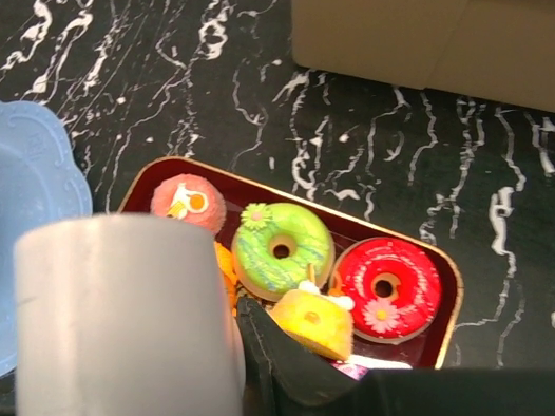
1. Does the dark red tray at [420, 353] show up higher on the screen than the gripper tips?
no
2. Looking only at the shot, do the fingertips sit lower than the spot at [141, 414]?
no
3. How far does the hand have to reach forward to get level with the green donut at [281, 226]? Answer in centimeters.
approximately 12.9 centimeters
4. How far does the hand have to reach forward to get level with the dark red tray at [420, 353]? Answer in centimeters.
approximately 5.7 centimeters
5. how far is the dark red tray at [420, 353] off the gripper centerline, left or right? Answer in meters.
0.145 meters to the right
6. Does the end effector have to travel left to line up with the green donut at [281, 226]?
no
